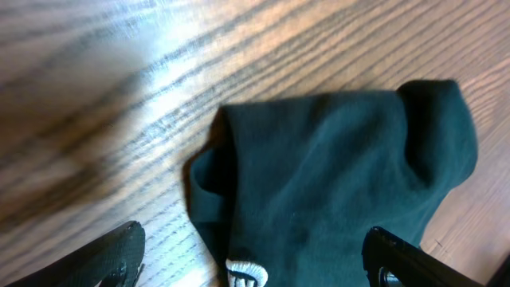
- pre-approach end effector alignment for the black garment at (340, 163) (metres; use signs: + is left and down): [-0.045, -0.004]
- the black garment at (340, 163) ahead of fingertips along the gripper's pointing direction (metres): 0.047
